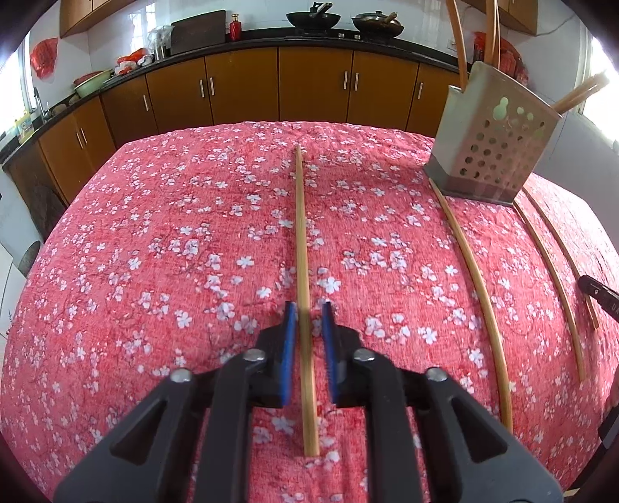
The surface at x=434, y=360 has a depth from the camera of 11.3 cm.
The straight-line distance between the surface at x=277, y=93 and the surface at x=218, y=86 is 32.6 cm.
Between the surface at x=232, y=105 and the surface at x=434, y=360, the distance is 137.5 cm.
